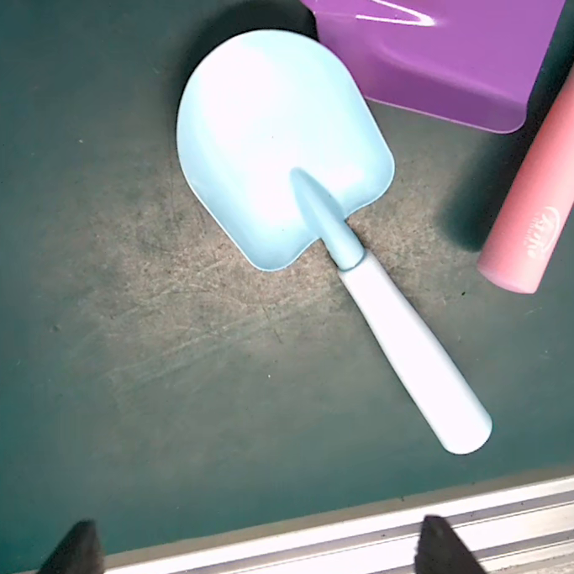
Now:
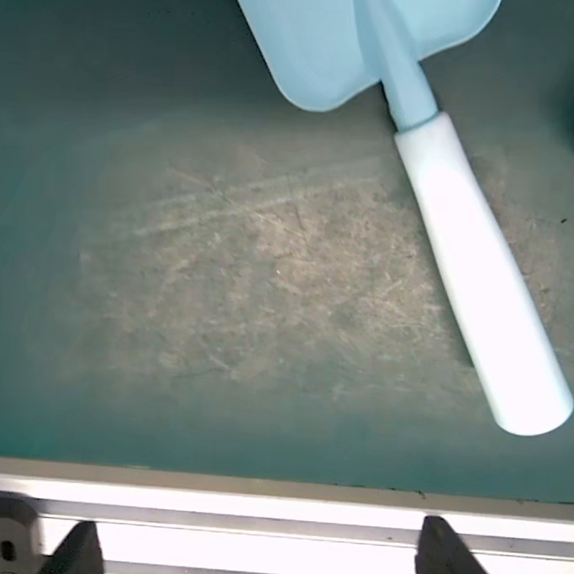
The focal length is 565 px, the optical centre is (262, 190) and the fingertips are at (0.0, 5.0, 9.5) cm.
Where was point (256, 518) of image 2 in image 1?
[280, 551]
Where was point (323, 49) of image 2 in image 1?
[276, 226]
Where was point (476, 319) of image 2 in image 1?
[415, 382]
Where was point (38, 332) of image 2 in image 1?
[91, 464]
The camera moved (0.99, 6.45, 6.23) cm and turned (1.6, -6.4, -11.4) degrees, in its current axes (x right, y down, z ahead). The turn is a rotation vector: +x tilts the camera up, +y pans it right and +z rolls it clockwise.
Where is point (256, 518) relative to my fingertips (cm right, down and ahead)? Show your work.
Match in image 1: (280, 551)
Lens distortion: small, but non-square pixels can throw off triangulation
Estimated depth ≈ 24.3 cm
Right of the camera ≈ -0.2 cm
Down from the camera ≈ 13.2 cm
From the fingertips = (right, down, depth) - fingertips = (-0.2, 13.2, 24.3) - (0.0, 5.0, 9.5) = (-0.2, 8.2, 14.8) cm
Between the fingers? no
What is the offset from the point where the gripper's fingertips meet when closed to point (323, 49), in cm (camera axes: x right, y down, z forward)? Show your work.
Match in image 1: (276, 226)
Lens distortion: small
Corrected for the turn = (276, 226) rotated by (-1.6, 6.4, 11.4) degrees = (330, 251)
Shift in y = 251 - 49 = 202 px
Pixels from centre = 251 - 190 = 61 px
Depth = (focal length · move down - pixels from centre · move ahead) / shift = (565 · 6.45 - 61 · 6.23) / 202 = (3644.25 - 380.03) / 202 = 3264.22 / 202 = 16.2 cm
Right of the camera ≈ 1.7 cm
Down from the camera ≈ -3.8 cm
From the fingertips = (right, down, depth) - fingertips = (1.7, -3.8, 16.2) - (0.0, 5.0, 9.5) = (1.7, -8.8, 6.7) cm
Between the fingers? no
